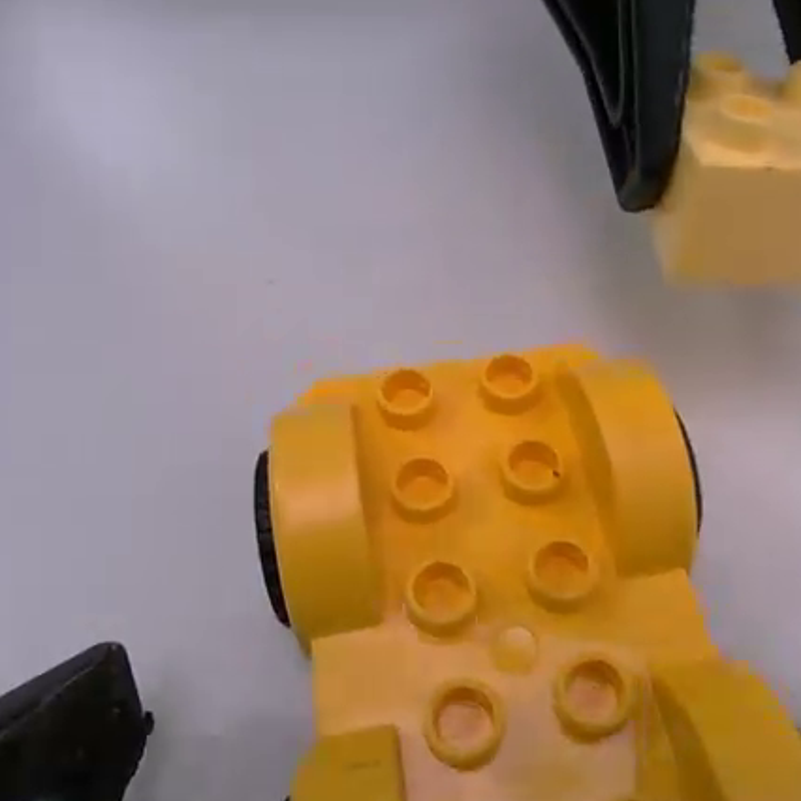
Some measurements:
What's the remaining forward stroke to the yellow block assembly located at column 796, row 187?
approximately 0.034 metres
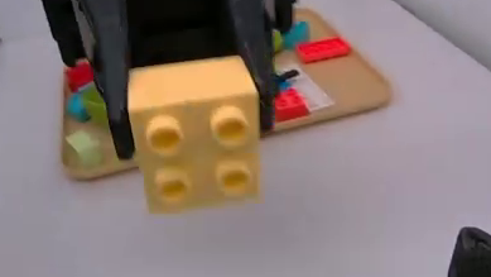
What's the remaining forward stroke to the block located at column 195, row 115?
approximately 0.030 metres
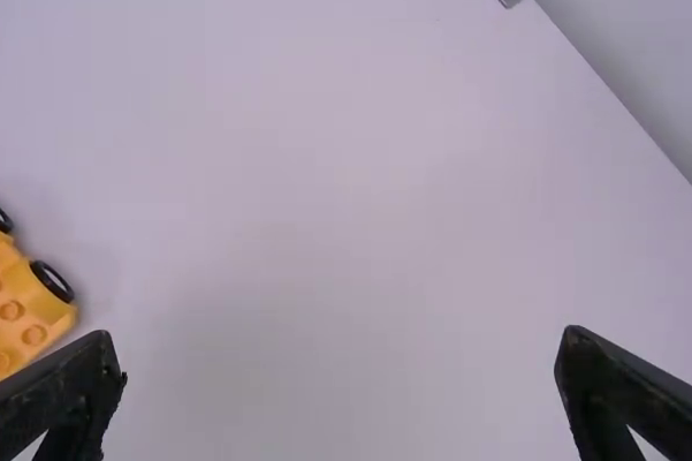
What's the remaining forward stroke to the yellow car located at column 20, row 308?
approximately 0.095 metres
